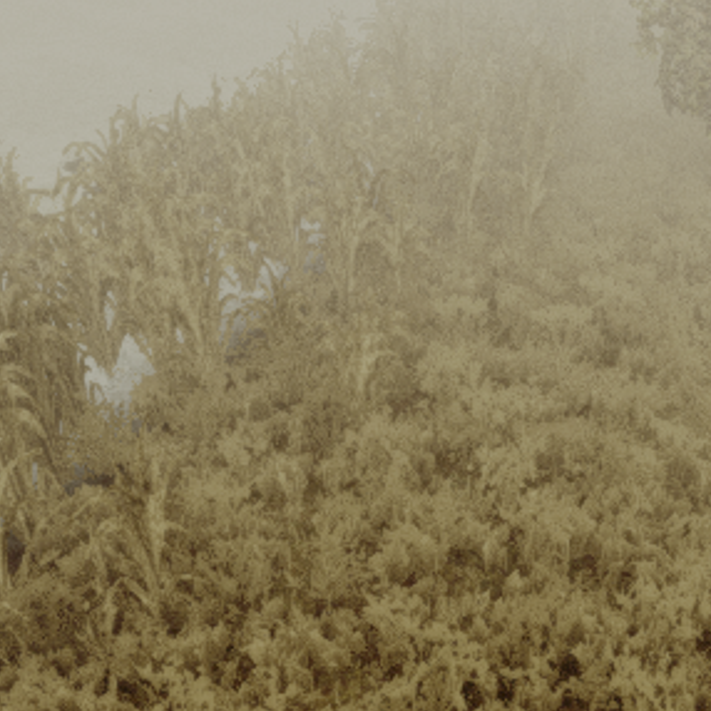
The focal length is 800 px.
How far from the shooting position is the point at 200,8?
84.4ft

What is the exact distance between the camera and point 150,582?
544 centimetres

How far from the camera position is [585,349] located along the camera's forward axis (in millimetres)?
8137

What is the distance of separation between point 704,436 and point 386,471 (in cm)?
275

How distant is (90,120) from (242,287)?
357 inches

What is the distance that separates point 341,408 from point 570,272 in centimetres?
354

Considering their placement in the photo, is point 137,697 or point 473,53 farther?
point 473,53

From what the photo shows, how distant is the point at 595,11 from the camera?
17038 millimetres

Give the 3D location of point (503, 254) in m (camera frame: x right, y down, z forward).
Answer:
(1.74, -1.17, 8.94)

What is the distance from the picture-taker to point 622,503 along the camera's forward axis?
233 inches

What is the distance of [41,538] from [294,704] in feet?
7.66

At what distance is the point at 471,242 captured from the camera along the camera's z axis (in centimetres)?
919

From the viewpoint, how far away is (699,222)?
9.36 metres

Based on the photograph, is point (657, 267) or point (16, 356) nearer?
point (16, 356)

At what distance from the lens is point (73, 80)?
63.2 ft

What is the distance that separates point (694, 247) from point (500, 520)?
4.73 m

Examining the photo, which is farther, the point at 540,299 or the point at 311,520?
the point at 540,299

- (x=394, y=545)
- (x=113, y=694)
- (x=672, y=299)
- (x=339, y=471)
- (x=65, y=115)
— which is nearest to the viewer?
(x=113, y=694)

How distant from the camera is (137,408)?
7492 mm

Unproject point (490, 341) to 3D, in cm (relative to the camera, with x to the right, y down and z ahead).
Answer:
(149, -16, 835)

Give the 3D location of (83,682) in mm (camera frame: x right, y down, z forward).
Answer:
(-1598, 1968, 5236)

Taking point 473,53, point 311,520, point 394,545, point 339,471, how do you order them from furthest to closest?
1. point 473,53
2. point 339,471
3. point 311,520
4. point 394,545

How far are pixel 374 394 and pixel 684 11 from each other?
7.79 meters
